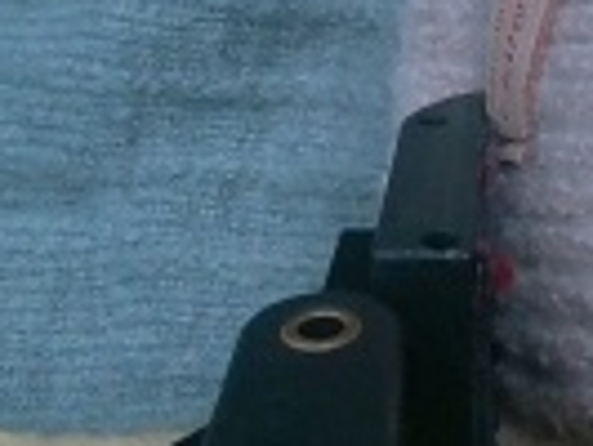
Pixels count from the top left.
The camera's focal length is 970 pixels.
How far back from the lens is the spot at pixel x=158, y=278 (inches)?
4.6 in or so.
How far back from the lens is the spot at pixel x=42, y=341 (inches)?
The camera is 4.6 in from the spot at pixel x=42, y=341.
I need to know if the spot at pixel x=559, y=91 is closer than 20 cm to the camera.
Yes.
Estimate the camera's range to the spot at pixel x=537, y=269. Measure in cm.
I'd estimate 9.0 cm.
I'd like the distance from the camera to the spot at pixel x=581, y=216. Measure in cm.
Its depth is about 8.8 cm.
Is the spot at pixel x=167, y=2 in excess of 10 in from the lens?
No.
